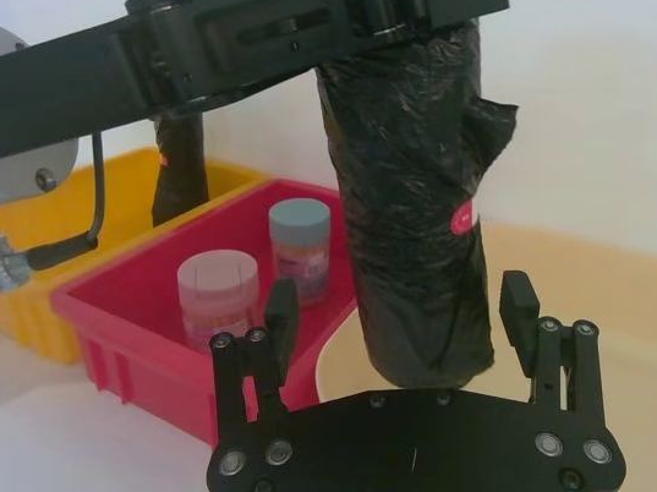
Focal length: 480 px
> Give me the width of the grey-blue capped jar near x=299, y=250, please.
About 4.5 cm, judging by the image.
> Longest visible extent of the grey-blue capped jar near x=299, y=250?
I'd put the grey-blue capped jar near x=299, y=250 at 8.5 cm.
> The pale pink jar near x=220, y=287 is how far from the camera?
Somewhere near 29.1 cm.
